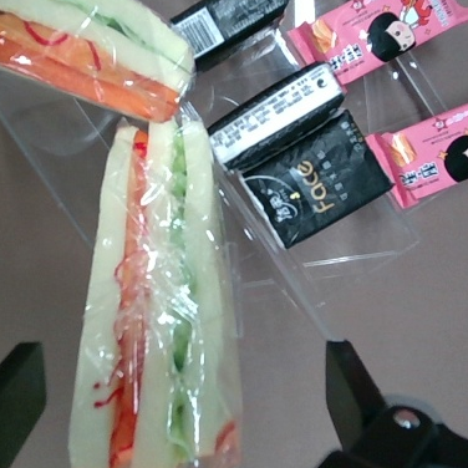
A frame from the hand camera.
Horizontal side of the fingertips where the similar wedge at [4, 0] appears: left
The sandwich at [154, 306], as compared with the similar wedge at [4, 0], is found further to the right in the image.
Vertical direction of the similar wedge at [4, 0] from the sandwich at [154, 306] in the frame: up
